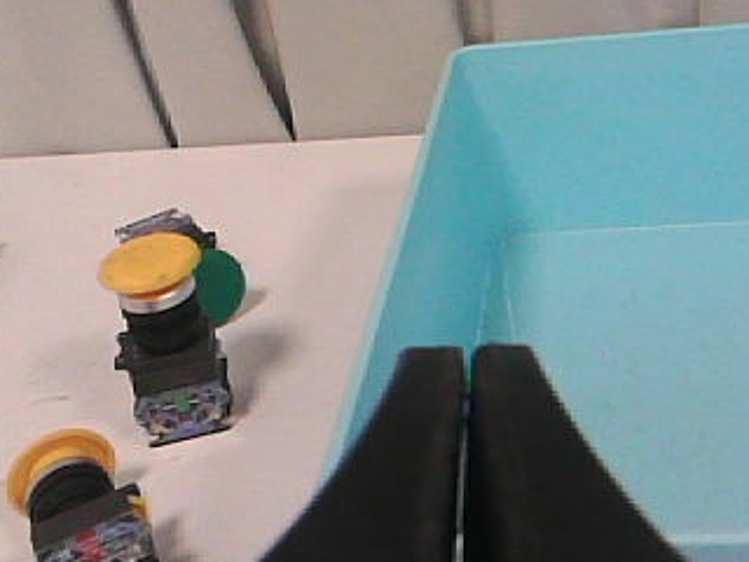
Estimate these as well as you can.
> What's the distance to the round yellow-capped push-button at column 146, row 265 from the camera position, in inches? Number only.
17
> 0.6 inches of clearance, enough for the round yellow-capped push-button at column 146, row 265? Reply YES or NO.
NO
